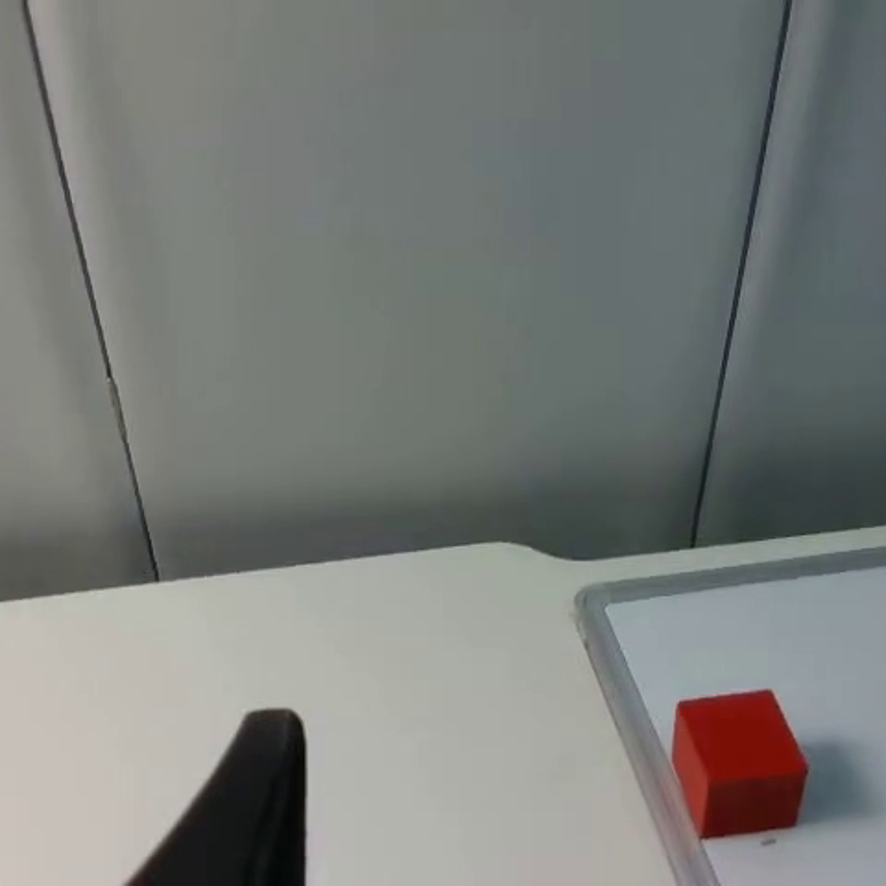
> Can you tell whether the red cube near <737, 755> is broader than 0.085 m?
no
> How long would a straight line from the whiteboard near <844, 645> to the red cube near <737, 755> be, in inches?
Approximately 6.3 in.
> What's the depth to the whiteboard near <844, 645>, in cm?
Around 67.6 cm.
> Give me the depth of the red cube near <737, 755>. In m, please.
Around 0.559 m.
